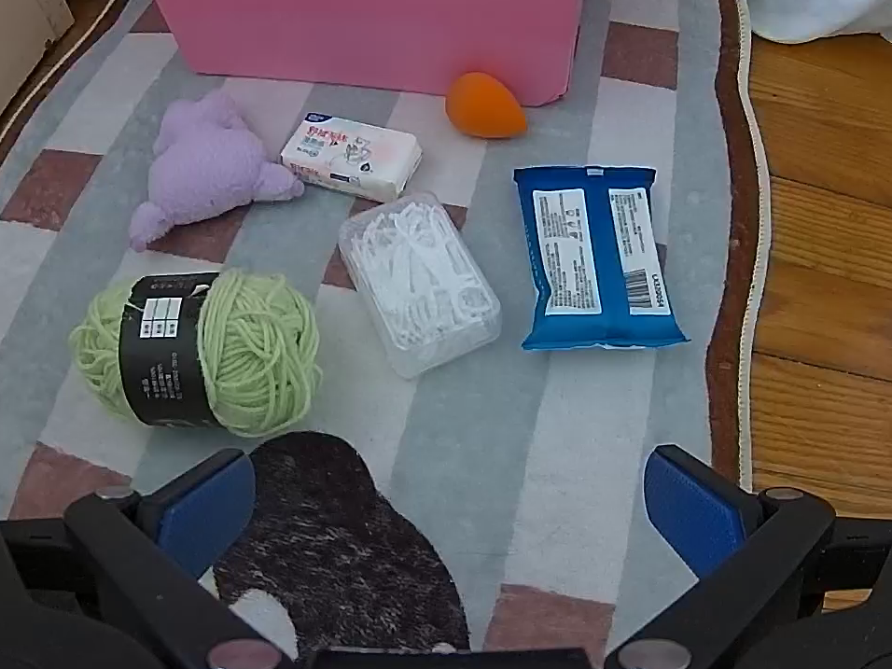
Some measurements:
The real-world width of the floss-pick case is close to 6.0 cm.
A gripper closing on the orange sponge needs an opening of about 4.8 cm.
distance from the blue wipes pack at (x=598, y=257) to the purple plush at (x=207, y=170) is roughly 22.9 cm
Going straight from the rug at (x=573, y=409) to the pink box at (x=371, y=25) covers 25.7 cm.
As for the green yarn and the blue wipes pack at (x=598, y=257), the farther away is the blue wipes pack.
